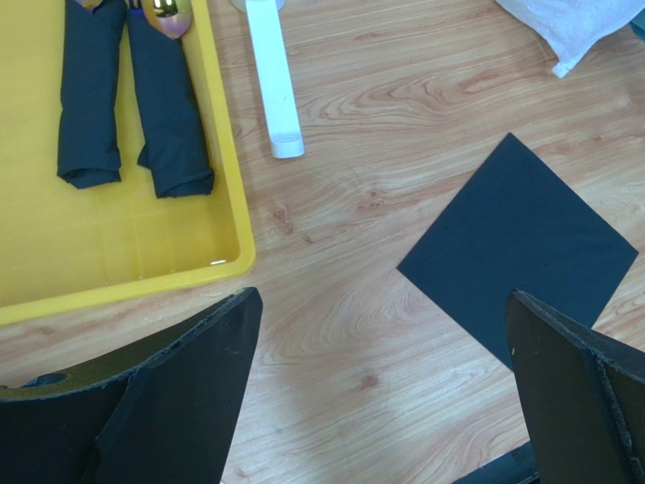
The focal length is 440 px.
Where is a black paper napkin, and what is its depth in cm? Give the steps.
Pixel: (90, 160)
Opposite edges: (61, 92), (116, 94)
Size in pixels = sqrt((116 - 61)**2 + (94 - 92)**2) = 55 px
Actual size ~ 4.5 cm
Distance = focal length * actual size / size in pixels = 440 * 4.5 / 55 = 36.0 cm
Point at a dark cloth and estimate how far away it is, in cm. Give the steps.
Pixel: (173, 155)
Opposite edges: (139, 109), (195, 96)
Size in pixels = sqrt((195 - 139)**2 + (109 - 96)**2) = 57 px
Actual size ~ 4.7 cm
Distance = focal length * actual size / size in pixels = 440 * 4.7 / 57 = 36.3 cm
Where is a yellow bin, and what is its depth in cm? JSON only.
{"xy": [60, 247], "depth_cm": 36.1}
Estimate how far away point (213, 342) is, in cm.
10.8
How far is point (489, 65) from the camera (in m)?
0.48
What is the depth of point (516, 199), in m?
0.46
